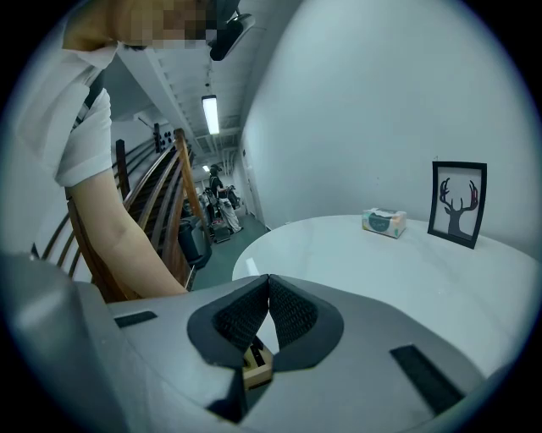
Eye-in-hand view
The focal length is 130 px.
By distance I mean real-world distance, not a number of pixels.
Input: Point 272,157 to point 285,155, how far? Roughly is fine. Don't use digits.
Output: Thirty-five centimetres.
Input: Point 348,157 to point 301,195, how far? Roughly is fine. Don't use digits.
Output: Fifty-six centimetres.
Input: Point 179,144 to point 266,159, how far? Roughly is fine. Don't use digits.
Output: One hundred seventy centimetres.
Input: What's the distance to point 240,260 from the camera position? Roughly is fine. Don't use digits.
Output: Thirty-seven centimetres.
Input: Which is nearer to us in this shot, point 348,157 or point 285,155?
Output: Point 348,157.
Input: I'm trying to tell which is farther from the camera, point 301,195 or point 179,144.
Output: Point 179,144.
Input: Camera-to-point 272,157 range? Roughly is fine. Don't use digits.
Output: One hundred forty-six centimetres.
